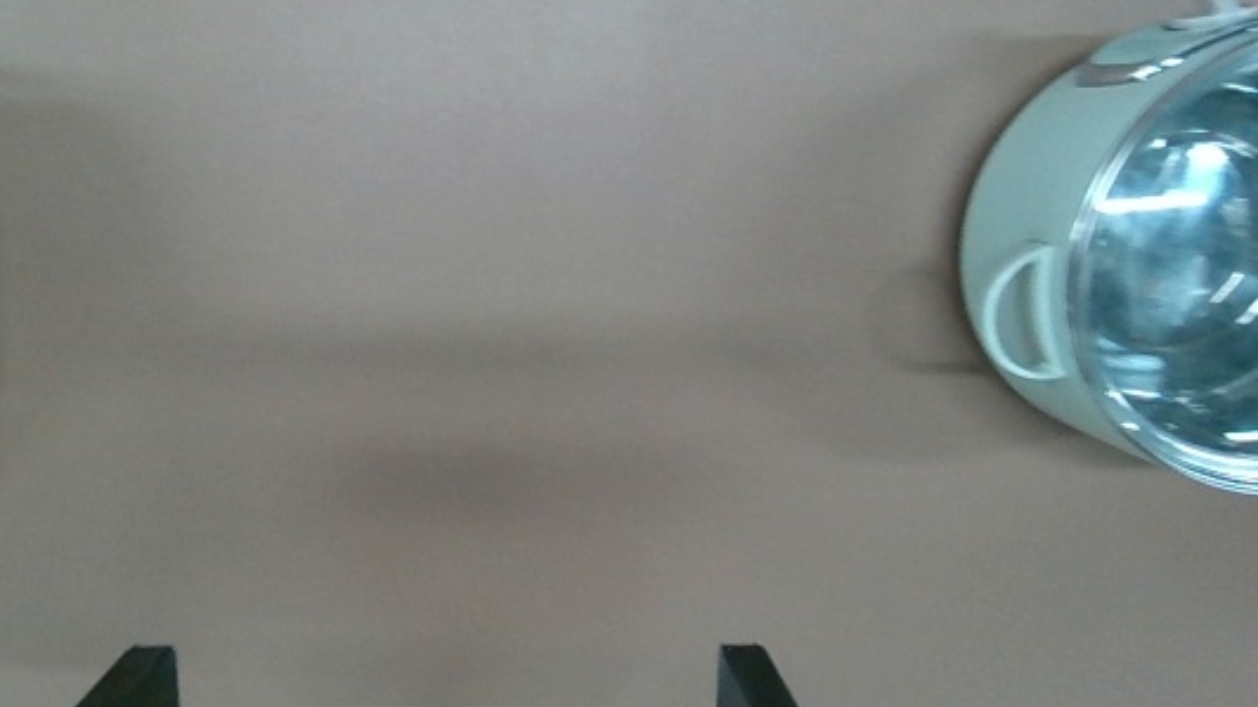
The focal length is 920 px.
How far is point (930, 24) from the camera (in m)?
0.56
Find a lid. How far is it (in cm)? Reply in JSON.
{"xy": [1166, 237], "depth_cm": 55.7}
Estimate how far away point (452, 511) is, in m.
0.63
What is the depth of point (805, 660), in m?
0.65
